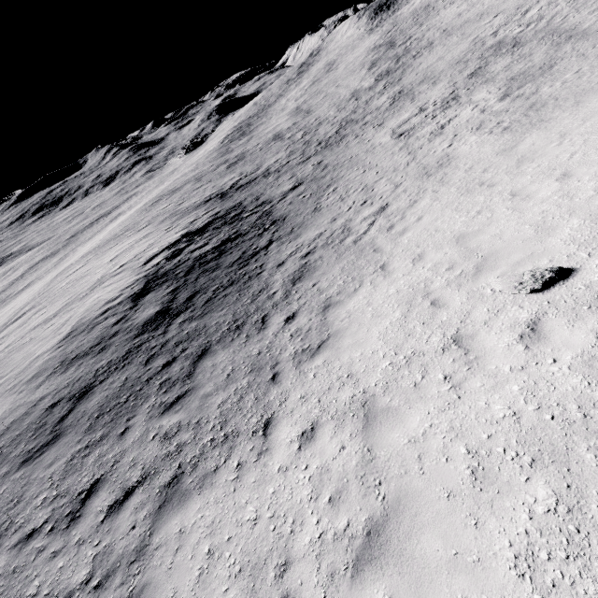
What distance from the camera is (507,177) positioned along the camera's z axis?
378 inches

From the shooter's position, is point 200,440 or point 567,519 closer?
point 567,519

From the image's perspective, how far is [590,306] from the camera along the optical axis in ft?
15.5

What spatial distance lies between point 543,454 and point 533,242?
4.87 metres

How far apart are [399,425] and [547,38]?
31055 mm

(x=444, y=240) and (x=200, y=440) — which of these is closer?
(x=200, y=440)

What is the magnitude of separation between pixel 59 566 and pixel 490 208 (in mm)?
12743

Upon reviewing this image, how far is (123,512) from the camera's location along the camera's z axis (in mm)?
5762

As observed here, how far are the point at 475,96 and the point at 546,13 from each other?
1568 cm

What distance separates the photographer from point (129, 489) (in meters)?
6.15

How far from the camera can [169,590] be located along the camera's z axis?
4359 mm

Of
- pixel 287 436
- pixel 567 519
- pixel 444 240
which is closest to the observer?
pixel 567 519

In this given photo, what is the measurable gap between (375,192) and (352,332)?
1001 cm

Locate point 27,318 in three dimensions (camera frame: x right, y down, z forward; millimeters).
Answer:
(-18724, 1321, 20625)

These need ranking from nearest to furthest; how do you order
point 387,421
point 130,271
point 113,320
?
point 387,421
point 113,320
point 130,271

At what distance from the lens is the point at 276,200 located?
20.6 meters

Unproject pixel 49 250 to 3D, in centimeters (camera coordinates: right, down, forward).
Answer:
(-5736, -1108, 6888)

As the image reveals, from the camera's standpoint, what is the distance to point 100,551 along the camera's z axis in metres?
5.29

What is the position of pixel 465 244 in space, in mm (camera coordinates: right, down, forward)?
(4434, -1453, 7949)

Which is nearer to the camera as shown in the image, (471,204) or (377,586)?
(377,586)

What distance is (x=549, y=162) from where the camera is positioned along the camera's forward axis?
8.92 m

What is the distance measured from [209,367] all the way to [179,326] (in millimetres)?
3302

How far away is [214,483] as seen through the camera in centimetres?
557
